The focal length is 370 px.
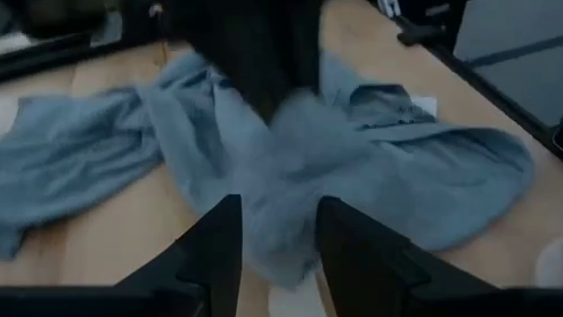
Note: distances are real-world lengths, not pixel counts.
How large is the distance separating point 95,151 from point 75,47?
278 mm

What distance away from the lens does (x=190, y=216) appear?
1.094 ft

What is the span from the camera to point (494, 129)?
0.343 m

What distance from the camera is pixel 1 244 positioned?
32.2 centimetres

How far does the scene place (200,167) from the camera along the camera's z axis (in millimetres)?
356

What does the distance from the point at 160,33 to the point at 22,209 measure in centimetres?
35.1

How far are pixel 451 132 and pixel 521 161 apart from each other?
2.34 inches

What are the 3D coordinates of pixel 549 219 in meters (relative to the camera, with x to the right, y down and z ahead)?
(0.206, 0.047, 0.300)

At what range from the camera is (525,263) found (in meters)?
0.277

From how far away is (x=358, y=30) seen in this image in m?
0.535

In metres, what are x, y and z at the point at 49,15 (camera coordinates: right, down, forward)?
(-0.084, -0.052, 0.125)

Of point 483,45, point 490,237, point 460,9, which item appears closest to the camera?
point 490,237

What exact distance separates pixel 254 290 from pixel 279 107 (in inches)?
6.99

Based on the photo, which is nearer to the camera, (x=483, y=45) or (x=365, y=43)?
(x=365, y=43)

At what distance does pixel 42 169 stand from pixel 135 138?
0.097 metres

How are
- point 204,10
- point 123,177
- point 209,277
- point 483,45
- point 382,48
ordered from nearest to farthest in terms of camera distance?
point 209,277 → point 204,10 → point 123,177 → point 382,48 → point 483,45

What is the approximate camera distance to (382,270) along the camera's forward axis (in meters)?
0.069

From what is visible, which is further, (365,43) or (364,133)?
(365,43)

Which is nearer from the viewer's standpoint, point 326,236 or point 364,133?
point 326,236

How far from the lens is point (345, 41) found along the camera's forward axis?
1.693 feet

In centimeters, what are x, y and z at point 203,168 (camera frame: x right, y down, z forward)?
(-7.7, 0.9, 35.6)

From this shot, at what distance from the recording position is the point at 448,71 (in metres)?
0.445

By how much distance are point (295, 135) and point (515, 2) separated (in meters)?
2.525
